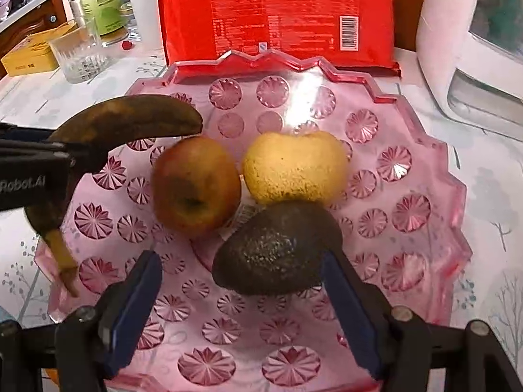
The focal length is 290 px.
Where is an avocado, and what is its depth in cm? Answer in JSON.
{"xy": [271, 255], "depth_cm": 15.3}
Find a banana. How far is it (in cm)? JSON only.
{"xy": [110, 124], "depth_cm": 16.3}
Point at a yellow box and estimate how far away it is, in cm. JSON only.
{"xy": [30, 55], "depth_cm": 41.1}
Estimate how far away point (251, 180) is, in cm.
19.0
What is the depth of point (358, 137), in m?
0.223
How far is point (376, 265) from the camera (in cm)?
16.5
